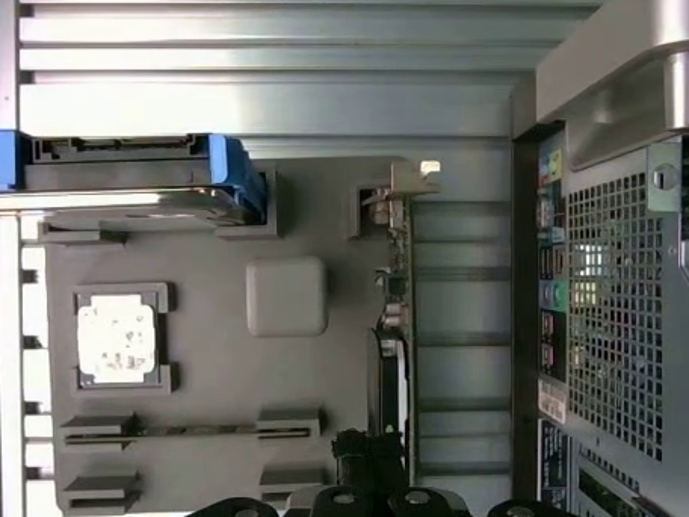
Say how much deeper the holder at pixel column 231, row 383 sits than the post at pixel column 286, row 295.
5.5 inches.
Say how much deeper point column 73, row 236 sits than the computer case at pixel column 615, row 298.
2.1 inches.
Say how much deeper point column 88, row 50 sits than point column 564, row 219.
2.0 inches.
is point column 185, row 58 closer than 7 inches to the camera
No.
please estimate depth for point column 98, row 257
13.8 inches.
If I'm looking through this camera, how far away is point column 540, row 171?
13.5 inches.
I want to know how far point column 351, row 363 is from the camera.
14.0 inches.
